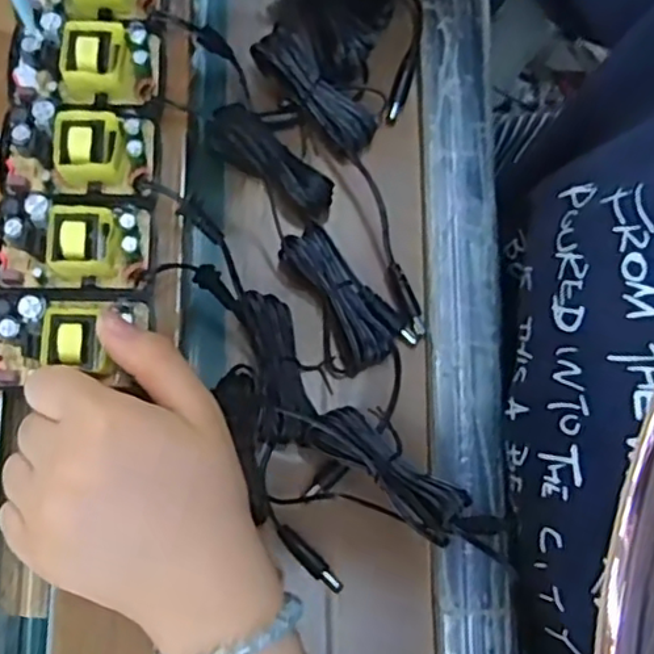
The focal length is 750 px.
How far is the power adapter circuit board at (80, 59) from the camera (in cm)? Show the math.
Edges: (12, 68), (157, 72)
Actual size: about 6.5 cm
Size in pixels = sqrt((157 - 12)^2 + (72 - 68)^2) = 145 px
Depth = focal length * actual size / size in pixels = 750 * 6.5 / 145 = 33.6 cm
